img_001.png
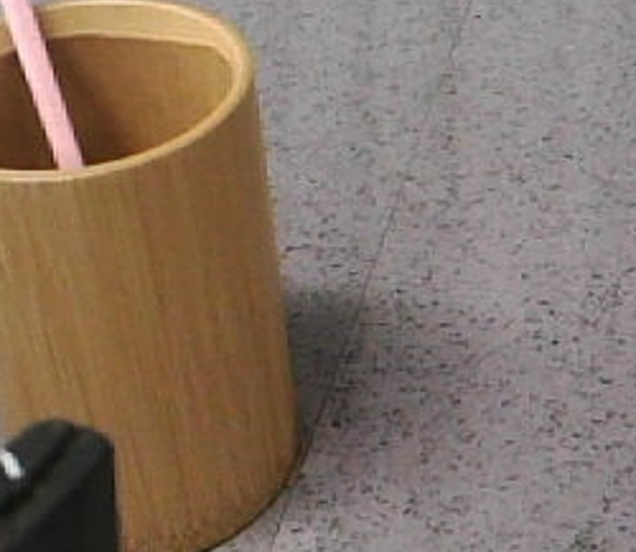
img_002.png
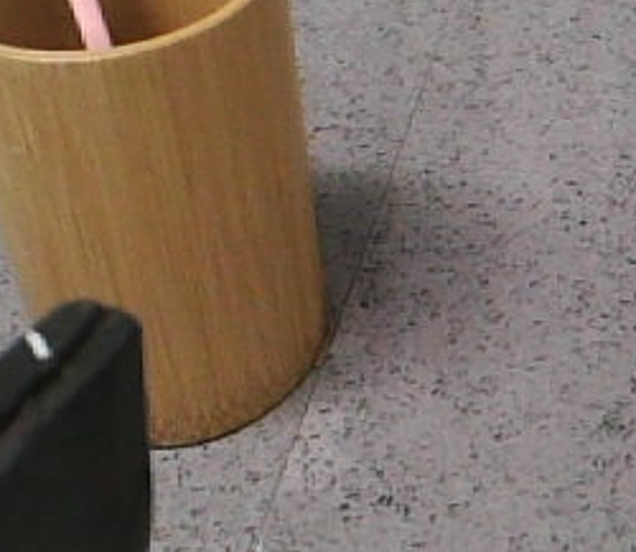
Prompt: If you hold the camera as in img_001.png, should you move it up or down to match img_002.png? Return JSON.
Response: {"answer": "down"}

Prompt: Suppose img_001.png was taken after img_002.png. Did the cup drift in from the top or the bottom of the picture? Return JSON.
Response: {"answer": "the top"}

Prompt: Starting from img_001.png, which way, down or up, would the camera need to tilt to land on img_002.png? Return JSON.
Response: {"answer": "down"}

